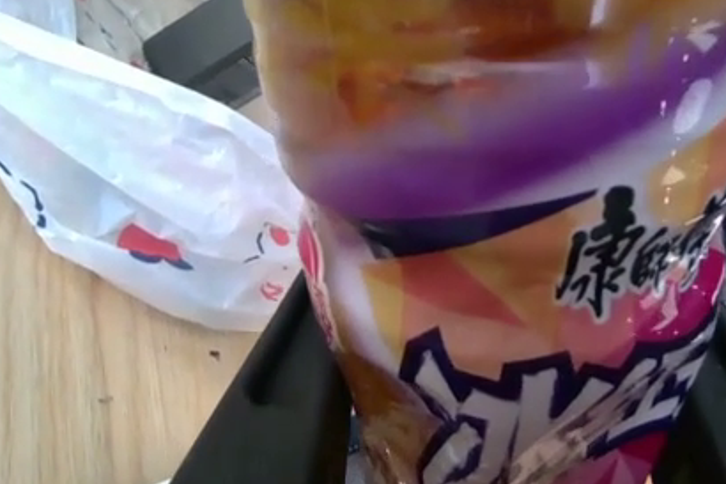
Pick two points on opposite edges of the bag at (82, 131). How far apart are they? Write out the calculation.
Real size: about 6.0 cm
Opposite edges: (35, 228), (117, 63)
Apparent size = sqrt((117 - 35)^2 + (228 - 63)^2) = 184 px
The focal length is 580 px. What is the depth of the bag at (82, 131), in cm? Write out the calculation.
Depth = focal length * real size / apparent size = 580 * 6.0 / 184 = 18.9 cm
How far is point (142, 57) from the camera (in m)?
0.32
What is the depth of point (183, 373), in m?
0.23
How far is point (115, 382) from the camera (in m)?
0.20
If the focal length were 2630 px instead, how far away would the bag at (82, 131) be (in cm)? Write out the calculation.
Depth = focal length * real size / apparent size = 2630 * 6.0 / 184 = 85.8 cm
